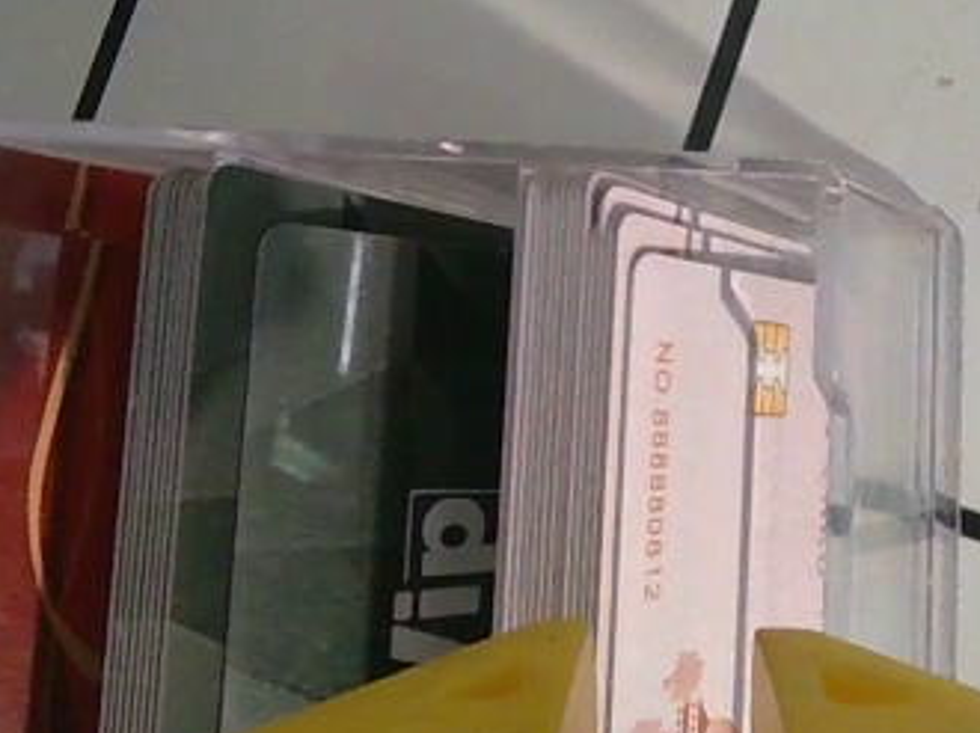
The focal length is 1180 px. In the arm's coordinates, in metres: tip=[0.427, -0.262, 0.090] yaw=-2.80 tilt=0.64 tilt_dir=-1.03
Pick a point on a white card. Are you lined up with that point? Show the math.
White card: pixel (705, 431)
Where the gripper would land if lowered straight down: (713, 628)
Error right in the picture ≈ -0.001 m
Error up in the picture ≈ 0.021 m
Picture right, in the arm's axes = (cos(yaw), sin(yaw)) = (cos(-2.80), sin(-2.80)) = (-0.942, -0.335)
Picture up, in the arm's axes = (-sin(yaw), cos(yaw)) = (0.335, -0.942)
Move = error right * picture right + error up * picture up = -0.001 * (-0.942, -0.335) + 0.021 * (0.335, -0.942) = (0.008, -0.019) m
New position = tip + move = (0.427, -0.262) + (0.008, -0.019) = (0.435, -0.281) m
Length of the move = sqrt(0.008^2 + (-0.019)^2) = 0.021 m
Lined up (within 0.02 m)? 0.021 >= 0.02, so no
